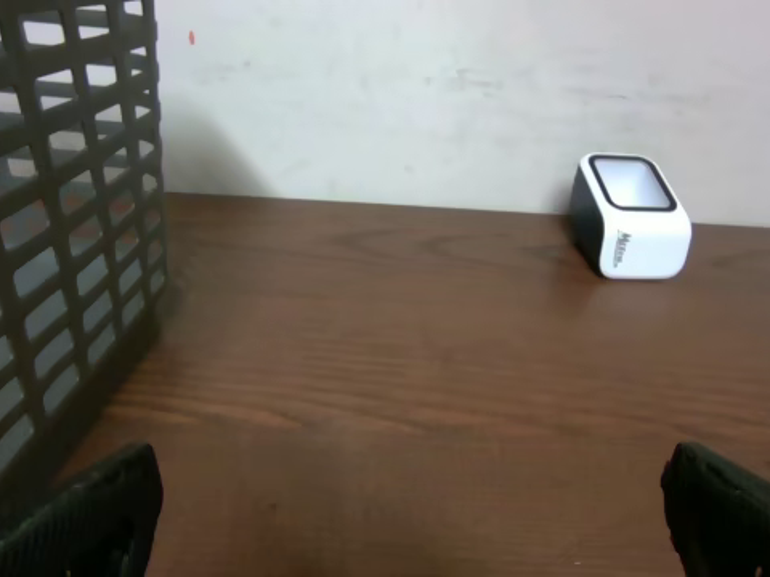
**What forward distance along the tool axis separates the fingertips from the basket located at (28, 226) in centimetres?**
Around 14.5 cm to go.

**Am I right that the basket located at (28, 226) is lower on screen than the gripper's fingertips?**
No.

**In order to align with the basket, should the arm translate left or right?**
Looks like left.

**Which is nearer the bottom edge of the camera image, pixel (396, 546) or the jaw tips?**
Pixel (396, 546) is nearer the bottom of the camera image than the jaw tips.

